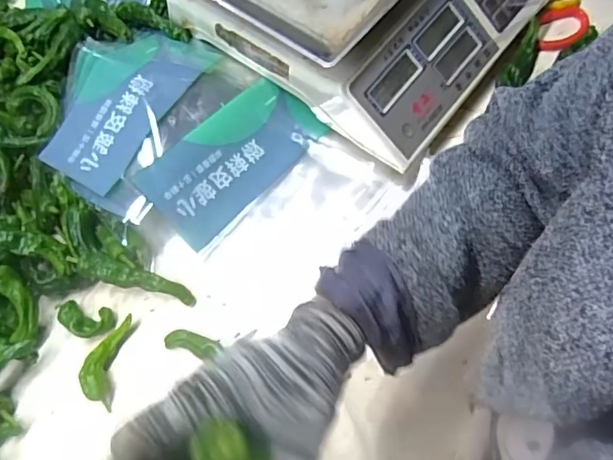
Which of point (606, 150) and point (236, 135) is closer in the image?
point (606, 150)

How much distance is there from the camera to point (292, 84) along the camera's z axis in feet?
1.87

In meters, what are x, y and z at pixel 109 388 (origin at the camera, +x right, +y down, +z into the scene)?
(-0.189, 0.152, 0.496)

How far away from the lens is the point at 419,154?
56.9 centimetres

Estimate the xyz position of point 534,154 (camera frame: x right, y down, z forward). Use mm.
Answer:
(141, -47, 318)

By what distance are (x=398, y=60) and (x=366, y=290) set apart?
1.102 feet

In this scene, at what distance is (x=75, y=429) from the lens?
490 mm

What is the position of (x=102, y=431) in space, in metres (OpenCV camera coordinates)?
(-0.193, 0.191, 0.489)

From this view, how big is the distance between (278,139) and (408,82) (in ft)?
0.52

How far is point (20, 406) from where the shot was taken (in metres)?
0.50

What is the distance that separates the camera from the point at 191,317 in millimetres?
534

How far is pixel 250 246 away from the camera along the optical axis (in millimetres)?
561

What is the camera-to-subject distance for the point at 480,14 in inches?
23.18

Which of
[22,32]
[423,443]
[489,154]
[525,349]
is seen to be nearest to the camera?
[525,349]

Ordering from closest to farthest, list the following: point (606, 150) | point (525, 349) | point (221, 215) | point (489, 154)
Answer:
point (606, 150) → point (525, 349) → point (489, 154) → point (221, 215)

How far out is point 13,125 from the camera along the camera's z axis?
0.57 m

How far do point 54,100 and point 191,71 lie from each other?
153mm

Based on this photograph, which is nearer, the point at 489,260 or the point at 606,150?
the point at 606,150

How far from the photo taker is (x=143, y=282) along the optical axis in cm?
51.7

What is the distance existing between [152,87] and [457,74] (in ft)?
1.11

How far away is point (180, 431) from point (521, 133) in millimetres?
261

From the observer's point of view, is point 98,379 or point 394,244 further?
point 98,379

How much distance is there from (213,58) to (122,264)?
0.890 ft
